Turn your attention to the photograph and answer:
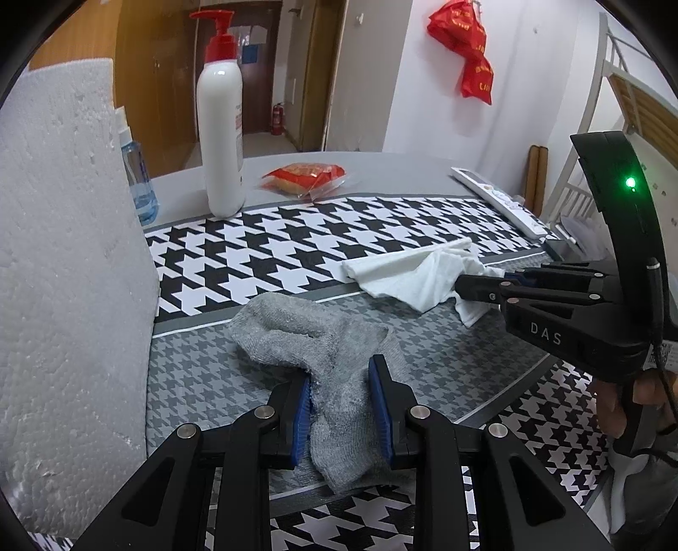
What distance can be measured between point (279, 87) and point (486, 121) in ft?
9.104

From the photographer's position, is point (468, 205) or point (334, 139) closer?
point (468, 205)

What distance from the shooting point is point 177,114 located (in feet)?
5.263

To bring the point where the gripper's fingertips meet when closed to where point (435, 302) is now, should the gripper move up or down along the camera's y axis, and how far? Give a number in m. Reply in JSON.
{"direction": "up", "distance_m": 0.030}

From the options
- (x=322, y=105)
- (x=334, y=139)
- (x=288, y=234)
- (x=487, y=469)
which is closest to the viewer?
(x=487, y=469)

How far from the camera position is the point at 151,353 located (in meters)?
0.126

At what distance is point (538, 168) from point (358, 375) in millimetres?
2404

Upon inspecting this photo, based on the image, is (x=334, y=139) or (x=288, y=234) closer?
(x=288, y=234)

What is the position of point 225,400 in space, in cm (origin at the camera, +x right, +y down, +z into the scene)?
(-6.0, 5.5, 11.8)

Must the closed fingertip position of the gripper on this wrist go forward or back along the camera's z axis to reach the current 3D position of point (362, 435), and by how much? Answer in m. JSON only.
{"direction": "back", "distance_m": 0.024}

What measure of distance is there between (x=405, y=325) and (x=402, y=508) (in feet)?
0.366

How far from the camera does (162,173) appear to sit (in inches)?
54.21

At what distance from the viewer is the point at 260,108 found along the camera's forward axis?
2.717 m

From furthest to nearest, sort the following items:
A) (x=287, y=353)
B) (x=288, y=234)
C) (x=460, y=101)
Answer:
(x=460, y=101) → (x=288, y=234) → (x=287, y=353)

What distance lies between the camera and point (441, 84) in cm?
92.5

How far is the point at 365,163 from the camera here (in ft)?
1.167

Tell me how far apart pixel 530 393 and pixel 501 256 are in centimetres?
15.8

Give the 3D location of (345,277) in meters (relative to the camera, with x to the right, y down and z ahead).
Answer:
(0.003, -0.013, 0.187)

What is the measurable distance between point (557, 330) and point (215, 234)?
249 millimetres

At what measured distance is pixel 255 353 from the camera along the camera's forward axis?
0.390ft

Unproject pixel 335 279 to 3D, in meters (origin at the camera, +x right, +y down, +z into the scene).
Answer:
(-0.004, -0.011, 0.185)

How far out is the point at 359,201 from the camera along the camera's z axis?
26.7cm

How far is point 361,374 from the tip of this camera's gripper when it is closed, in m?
0.015

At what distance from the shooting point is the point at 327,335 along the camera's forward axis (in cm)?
12.3

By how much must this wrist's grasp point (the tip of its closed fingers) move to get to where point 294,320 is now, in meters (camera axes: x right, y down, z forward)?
(-0.022, -0.022, -0.006)

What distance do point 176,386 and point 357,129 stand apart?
5.287ft

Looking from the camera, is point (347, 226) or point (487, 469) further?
point (347, 226)
